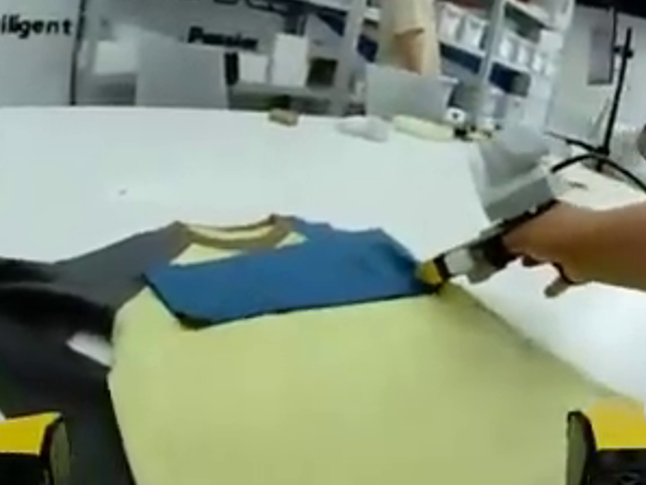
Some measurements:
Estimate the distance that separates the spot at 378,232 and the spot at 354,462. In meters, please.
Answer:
0.34 m
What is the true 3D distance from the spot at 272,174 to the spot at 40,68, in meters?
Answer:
2.22 m
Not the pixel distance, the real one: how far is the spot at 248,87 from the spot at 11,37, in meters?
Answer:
1.41 m
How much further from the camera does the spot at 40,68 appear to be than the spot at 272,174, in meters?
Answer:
1.37 m
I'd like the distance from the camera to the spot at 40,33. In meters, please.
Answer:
2.01 m
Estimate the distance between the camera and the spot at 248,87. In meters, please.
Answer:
2.31 m
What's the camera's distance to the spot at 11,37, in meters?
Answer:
1.92 m
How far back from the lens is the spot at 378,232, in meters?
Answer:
0.55 m
